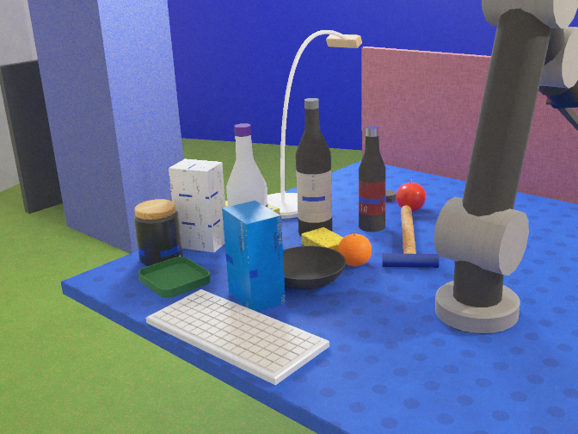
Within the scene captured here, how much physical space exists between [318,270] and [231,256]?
0.657 feet

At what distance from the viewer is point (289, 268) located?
1.358 metres

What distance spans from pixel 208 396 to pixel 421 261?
3.066 feet

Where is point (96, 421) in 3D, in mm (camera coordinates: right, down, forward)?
(-536, 570, 1925)

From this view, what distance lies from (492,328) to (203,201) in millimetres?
634

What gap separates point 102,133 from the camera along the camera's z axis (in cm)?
283.8

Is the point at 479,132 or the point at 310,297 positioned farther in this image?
the point at 310,297

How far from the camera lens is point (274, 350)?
1075mm

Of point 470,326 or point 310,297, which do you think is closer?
point 470,326

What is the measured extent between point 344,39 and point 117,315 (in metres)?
0.914

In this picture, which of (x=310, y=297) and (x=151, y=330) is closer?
(x=151, y=330)

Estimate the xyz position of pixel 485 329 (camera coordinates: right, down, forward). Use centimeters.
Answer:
(31.8, 18.2, 111.5)

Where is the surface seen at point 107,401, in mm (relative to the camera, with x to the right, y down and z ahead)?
(-529, 537, 2008)

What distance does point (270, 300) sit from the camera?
1.230 metres

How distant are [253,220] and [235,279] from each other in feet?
0.463

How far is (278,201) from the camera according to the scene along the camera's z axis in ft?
5.545

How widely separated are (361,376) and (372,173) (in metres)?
0.570

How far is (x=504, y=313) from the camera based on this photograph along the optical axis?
1.116m

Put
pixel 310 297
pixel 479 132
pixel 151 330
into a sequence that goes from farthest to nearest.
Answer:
pixel 310 297
pixel 151 330
pixel 479 132

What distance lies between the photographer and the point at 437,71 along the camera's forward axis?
5.907ft

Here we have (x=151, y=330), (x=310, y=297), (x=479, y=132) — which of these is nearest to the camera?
(x=479, y=132)

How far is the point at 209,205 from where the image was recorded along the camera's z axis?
1428 mm

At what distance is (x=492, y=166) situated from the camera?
3.531 feet
